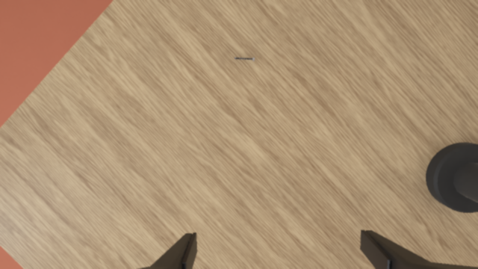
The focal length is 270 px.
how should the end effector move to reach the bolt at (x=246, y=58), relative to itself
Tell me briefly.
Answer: Looks like 0.4 in left, 4.3 in up and 10.7 in forward.
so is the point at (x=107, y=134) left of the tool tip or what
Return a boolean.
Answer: True
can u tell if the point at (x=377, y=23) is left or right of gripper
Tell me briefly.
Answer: From what I can see, right.
